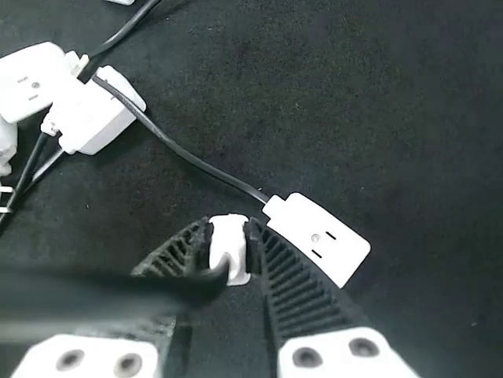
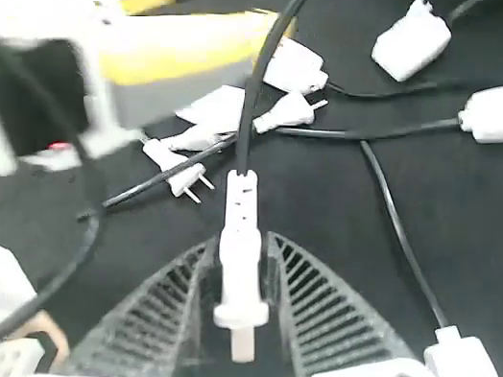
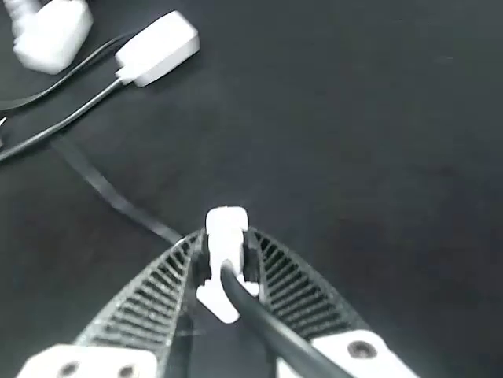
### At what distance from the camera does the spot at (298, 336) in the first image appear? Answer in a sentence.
The depth at the spot at (298, 336) in the first image is 83 millimetres.

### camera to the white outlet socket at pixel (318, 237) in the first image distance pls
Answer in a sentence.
Looking through the camera, the white outlet socket at pixel (318, 237) in the first image is about 183 millimetres away.

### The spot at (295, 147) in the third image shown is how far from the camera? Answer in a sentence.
The range from the camera to the spot at (295, 147) in the third image shown is 254 millimetres.

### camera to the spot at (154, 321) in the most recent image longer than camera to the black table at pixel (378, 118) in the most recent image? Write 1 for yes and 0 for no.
0

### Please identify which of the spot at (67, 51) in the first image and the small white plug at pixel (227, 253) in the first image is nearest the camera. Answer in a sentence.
Between the spot at (67, 51) in the first image and the small white plug at pixel (227, 253) in the first image, the one closer to the camera is the small white plug at pixel (227, 253) in the first image.

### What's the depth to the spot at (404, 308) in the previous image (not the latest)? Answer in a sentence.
The depth of the spot at (404, 308) in the previous image (not the latest) is 252 millimetres.

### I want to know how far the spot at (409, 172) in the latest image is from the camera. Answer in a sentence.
The depth of the spot at (409, 172) in the latest image is 251 millimetres.

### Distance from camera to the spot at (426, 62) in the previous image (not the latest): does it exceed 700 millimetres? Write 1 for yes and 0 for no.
0

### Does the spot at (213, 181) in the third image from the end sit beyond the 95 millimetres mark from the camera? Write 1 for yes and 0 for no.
1

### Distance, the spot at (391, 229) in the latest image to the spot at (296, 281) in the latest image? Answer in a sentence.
The vector from the spot at (391, 229) in the latest image to the spot at (296, 281) in the latest image has a length of 159 millimetres.

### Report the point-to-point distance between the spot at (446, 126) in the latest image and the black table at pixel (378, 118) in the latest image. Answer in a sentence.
The black table at pixel (378, 118) in the latest image lies at a distance from the spot at (446, 126) in the latest image of about 49 millimetres.

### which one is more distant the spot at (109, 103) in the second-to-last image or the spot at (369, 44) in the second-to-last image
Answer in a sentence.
Of the spot at (109, 103) in the second-to-last image and the spot at (369, 44) in the second-to-last image, the one with the larger depth is the spot at (369, 44) in the second-to-last image.

